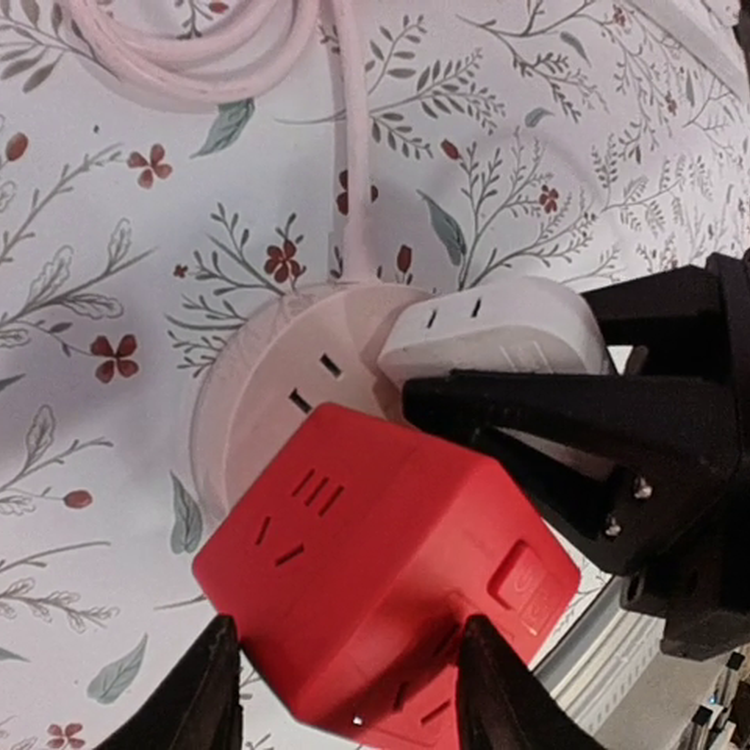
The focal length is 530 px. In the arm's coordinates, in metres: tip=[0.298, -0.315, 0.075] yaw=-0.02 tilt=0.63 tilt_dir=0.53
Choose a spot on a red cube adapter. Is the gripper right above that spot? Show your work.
Red cube adapter: at (378, 532)
Spot straight below the gripper: (350, 643)
Error right in the image ≈ 0.006 m
Error up in the image ≈ 0.023 m
Image right, in the arm's axes = (cos(yaw), sin(yaw)) = (cos(-0.02), sin(-0.02)) = (1.000, -0.020)
Image up, in the arm's axes = (-sin(yaw), cos(yaw)) = (0.020, 1.000)
Move = error right · image right + error up · image up = 0.006 · (1.000, -0.020) + 0.023 · (0.020, 1.000) = (0.006, 0.023) m
New position = tip + move = (0.298, -0.315) + (0.006, 0.023) = (0.304, -0.292) m
Distance to move = √(0.006² + 0.023²) = 0.024 m
Lined up (within 0.02 m)? 0.024 ≥ 0.02, so no
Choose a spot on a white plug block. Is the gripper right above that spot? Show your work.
White plug block: at (307, 352)
Spot straight below the gripper: (350, 643)
Error right in the image ≈ 0.017 m, after correcting for the viewing angle (in raw pixels, the point is left of the landing spot)
Error up in the image ≈ 0.050 m
Image right, in the arm's axes = (cos(yaw), sin(yaw)) = (cos(-0.02), sin(-0.02)) = (1.000, -0.020)
Image up, in the arm's axes = (-sin(yaw), cos(yaw)) = (0.020, 1.000)
Move = error right · image right + error up · image up = 0.017 · (1.000, -0.020) + 0.050 · (0.020, 1.000) = (0.018, 0.050) m
New position = tip + move = (0.298, -0.315) + (0.018, 0.050) = (0.316, -0.265) m
Distance to move = √(0.018² + 0.050²) = 0.053 m
Lined up (within 0.02 m)? 0.053 ≥ 0.02, so no
